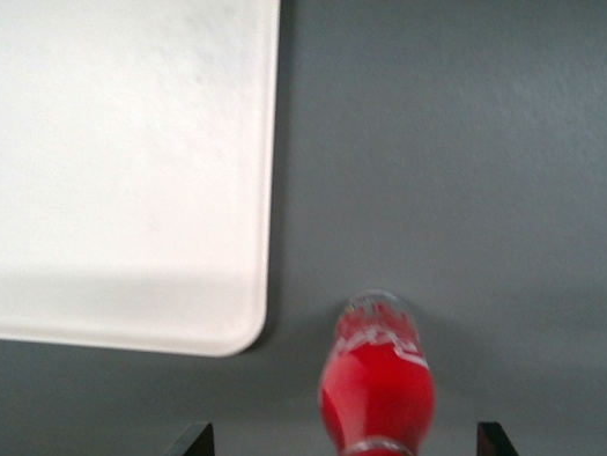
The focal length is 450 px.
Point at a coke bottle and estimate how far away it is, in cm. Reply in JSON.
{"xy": [377, 390], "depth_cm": 16.6}
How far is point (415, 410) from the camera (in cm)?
16.4
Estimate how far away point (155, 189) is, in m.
0.279
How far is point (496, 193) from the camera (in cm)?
28.1
